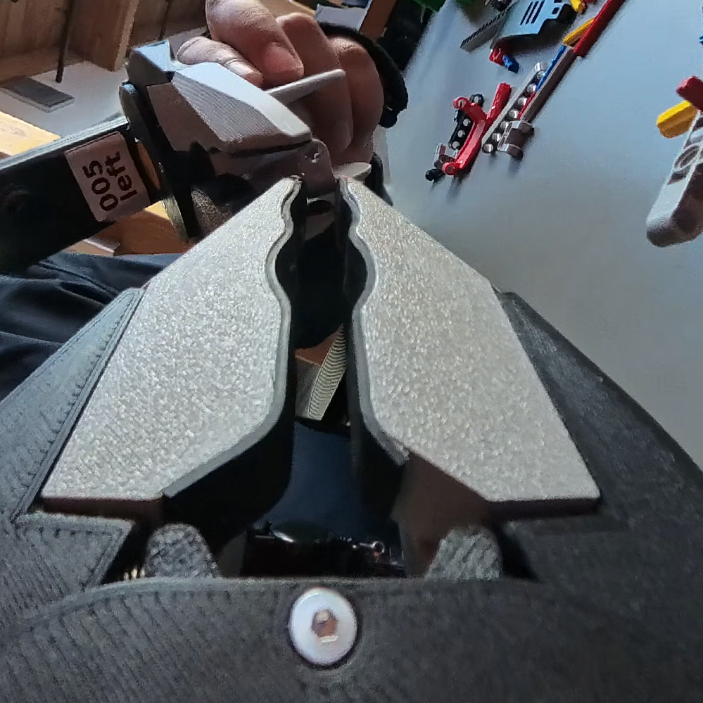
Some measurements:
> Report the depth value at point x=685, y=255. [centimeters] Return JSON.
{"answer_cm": 14.6}
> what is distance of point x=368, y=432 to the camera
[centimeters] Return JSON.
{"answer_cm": 7.6}
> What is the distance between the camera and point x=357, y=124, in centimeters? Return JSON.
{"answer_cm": 23.9}
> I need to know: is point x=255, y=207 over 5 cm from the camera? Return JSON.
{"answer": true}
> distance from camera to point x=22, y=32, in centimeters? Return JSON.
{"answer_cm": 417.4}
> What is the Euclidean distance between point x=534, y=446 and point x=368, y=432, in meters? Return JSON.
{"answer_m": 0.021}
